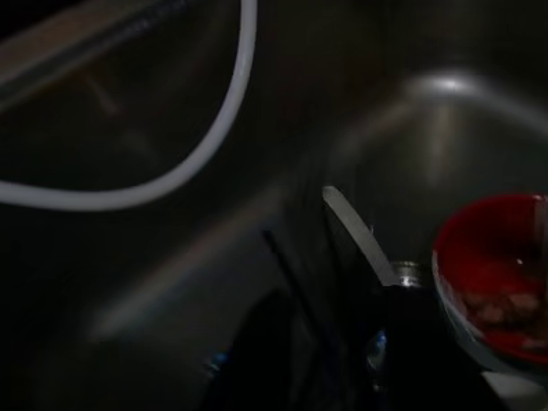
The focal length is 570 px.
- Is the red bowl seen at (534,271) less than 900 millimeters away from where the picture was taken?
- Yes
- How far is pixel (493,183) from where the picture was taken?
- The camera is separated from pixel (493,183) by 438 millimeters.
- Give me the range from the camera to pixel (76,117).
- Relative to the camera, pixel (76,117) sits at a depth of 307 millimeters.
- Is pixel (300,399) nearer the camera than pixel (500,131), or is it the reverse?
- For pixel (300,399) versus pixel (500,131), closer to the camera is pixel (300,399).
- If I'm looking through this camera, how far away is pixel (403,10)?
- Along the camera's viewing axis, pixel (403,10) is 461 millimeters out.
- Tell me the distance from the camera to pixel (42,70).
- Pixel (42,70) appears at a camera distance of 286 millimeters.
